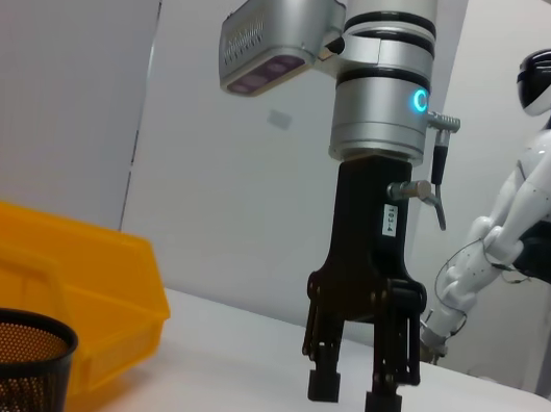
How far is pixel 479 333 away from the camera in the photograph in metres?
2.566

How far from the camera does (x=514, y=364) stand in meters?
2.544

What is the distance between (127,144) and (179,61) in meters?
0.135

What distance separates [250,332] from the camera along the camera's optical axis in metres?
0.768

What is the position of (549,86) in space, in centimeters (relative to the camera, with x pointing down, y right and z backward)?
(-39.1, 89.4, -211.7)

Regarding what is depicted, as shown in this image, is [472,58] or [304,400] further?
[472,58]

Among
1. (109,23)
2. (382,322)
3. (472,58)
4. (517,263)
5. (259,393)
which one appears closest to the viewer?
(382,322)

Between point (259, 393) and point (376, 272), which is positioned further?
point (259, 393)

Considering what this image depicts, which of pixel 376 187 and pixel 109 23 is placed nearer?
pixel 376 187

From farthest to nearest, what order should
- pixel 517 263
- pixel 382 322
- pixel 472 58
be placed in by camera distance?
pixel 472 58 → pixel 517 263 → pixel 382 322

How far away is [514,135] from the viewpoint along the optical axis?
2482mm

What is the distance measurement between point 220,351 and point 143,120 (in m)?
0.368

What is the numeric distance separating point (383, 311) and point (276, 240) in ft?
1.520

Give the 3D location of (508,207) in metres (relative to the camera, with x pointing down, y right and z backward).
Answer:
(0.005, 0.741, -2.057)

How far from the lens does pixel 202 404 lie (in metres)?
0.546

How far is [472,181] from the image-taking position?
2520mm

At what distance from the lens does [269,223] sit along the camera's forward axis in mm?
861

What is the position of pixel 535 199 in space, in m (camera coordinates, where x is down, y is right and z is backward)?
(-0.021, 0.782, -1.950)

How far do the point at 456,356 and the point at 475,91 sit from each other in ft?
3.469

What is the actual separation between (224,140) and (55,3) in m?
0.288

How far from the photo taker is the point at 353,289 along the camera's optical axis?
42.0 centimetres

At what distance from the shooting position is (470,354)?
8.460 feet

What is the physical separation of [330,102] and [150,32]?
0.266m
